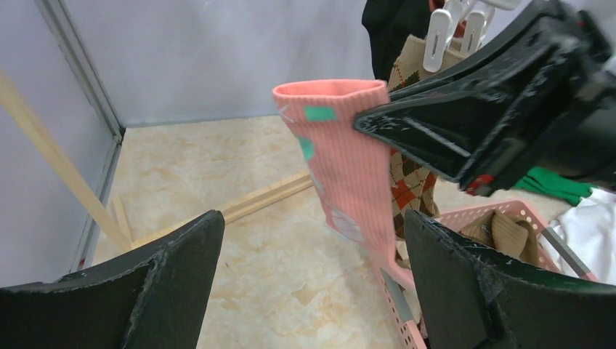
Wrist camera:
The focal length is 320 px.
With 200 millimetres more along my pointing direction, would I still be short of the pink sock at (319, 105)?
no
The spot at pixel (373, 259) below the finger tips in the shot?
yes
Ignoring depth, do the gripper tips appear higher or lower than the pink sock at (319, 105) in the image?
lower
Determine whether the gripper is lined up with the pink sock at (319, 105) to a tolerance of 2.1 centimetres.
yes
